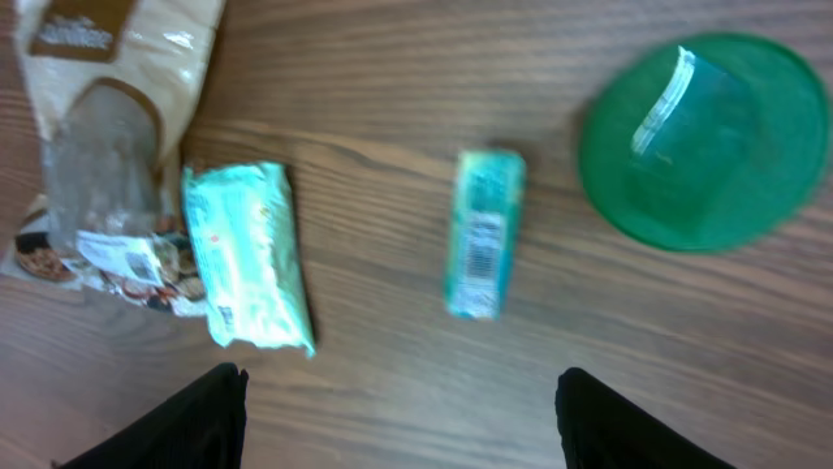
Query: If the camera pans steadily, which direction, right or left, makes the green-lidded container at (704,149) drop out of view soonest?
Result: Left.
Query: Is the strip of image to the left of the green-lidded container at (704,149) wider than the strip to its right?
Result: Yes.
